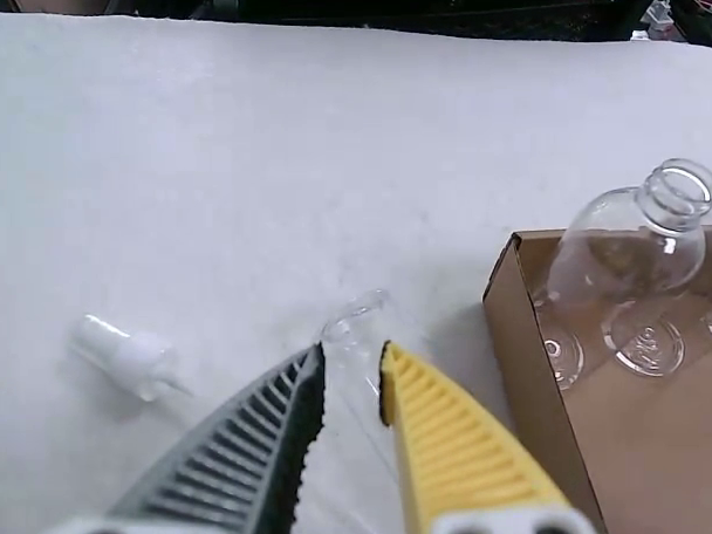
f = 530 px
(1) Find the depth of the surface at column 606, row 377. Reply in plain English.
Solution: That's 0.230 m.
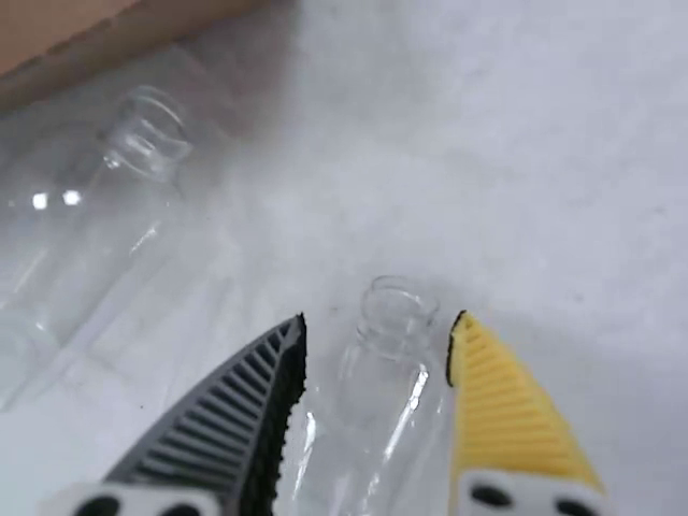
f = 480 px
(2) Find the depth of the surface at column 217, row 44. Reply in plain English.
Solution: That's 0.124 m.
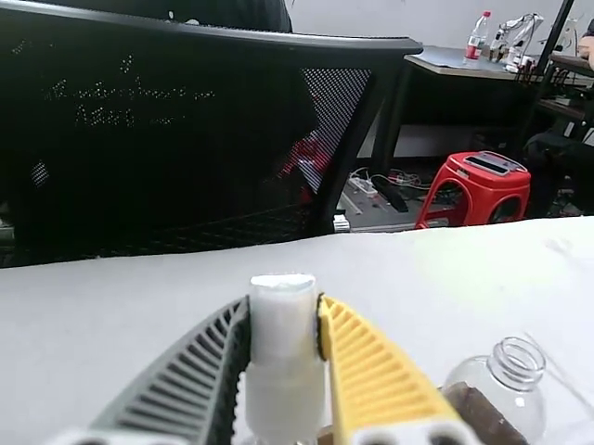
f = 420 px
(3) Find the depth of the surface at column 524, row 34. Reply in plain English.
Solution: That's 1.677 m.
